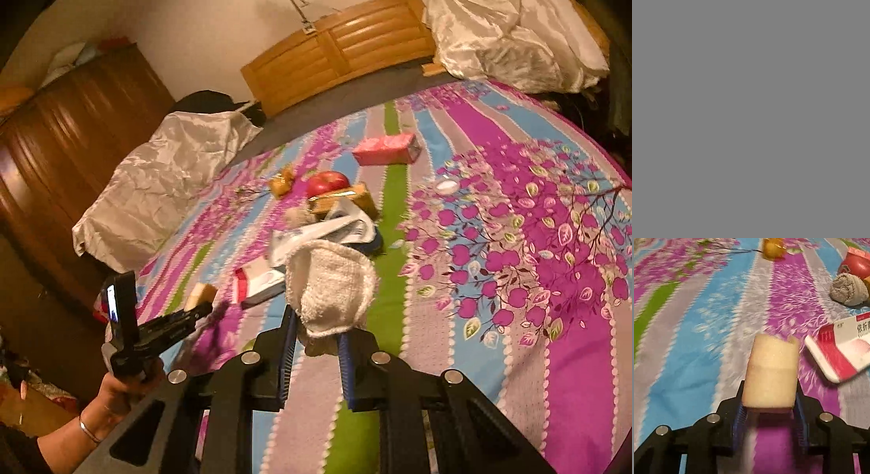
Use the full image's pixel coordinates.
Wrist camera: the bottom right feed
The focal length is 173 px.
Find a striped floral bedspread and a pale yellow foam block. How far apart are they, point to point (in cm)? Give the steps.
Striped floral bedspread: pixel (656, 327), depth ≈ 20.1 cm
Pale yellow foam block: pixel (772, 369), depth ≈ 10.5 cm
Gap across the image ≈ 16.3 cm
Depth gap = 20.1 - 10.5 = 9.6 cm
Total distance = √(gap across the image² + depth gap²) = √(16.3² + 9.6²) = 18.9 cm
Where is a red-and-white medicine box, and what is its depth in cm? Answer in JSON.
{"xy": [850, 349], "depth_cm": 16.2}
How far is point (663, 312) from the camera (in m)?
0.220
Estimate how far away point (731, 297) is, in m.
0.241
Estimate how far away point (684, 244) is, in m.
0.451
